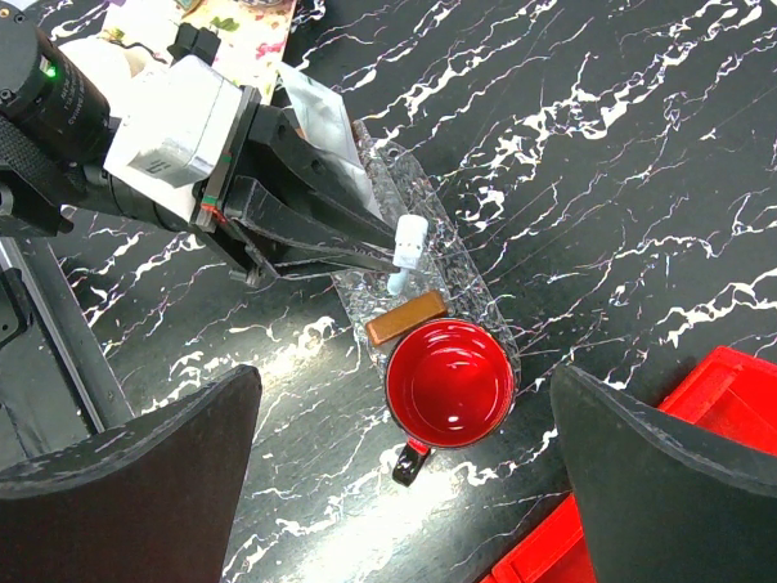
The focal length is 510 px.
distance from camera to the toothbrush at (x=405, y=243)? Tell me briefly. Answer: It's roughly 12.3 inches from the lens.
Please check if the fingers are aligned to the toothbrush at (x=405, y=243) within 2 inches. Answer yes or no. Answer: no
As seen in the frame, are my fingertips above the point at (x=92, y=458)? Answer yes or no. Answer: Yes.
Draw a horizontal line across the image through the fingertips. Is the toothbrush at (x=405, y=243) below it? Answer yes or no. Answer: No.
